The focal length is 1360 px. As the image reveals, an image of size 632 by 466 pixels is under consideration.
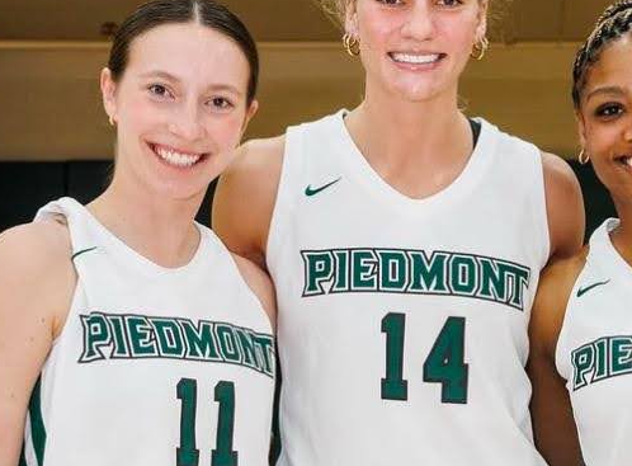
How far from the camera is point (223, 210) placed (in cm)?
237

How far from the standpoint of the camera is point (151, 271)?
1.97m

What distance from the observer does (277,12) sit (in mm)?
8254

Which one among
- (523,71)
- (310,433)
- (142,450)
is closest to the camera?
(142,450)

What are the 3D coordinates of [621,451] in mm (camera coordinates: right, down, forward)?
(457, 327, 2009)

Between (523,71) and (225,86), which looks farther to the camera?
(523,71)

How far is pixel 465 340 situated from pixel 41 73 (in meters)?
7.52

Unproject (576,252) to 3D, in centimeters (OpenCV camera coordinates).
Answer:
(47, 3, 242)

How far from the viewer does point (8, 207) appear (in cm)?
926

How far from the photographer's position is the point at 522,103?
8.88 metres

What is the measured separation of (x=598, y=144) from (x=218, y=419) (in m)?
0.75

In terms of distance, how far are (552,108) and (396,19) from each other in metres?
6.78

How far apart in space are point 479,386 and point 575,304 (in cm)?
21

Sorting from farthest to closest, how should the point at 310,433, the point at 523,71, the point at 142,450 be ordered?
1. the point at 523,71
2. the point at 310,433
3. the point at 142,450

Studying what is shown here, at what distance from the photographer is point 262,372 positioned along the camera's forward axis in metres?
2.01

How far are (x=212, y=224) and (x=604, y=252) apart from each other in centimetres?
67

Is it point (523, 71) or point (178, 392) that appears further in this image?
point (523, 71)

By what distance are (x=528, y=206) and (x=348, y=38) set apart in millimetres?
443

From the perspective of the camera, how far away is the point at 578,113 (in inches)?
89.9

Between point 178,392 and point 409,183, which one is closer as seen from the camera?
point 178,392

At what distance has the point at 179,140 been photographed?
1.99 metres

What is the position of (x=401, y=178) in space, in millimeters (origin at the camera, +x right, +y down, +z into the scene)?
(145, -92, 2306)

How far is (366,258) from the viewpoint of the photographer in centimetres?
222
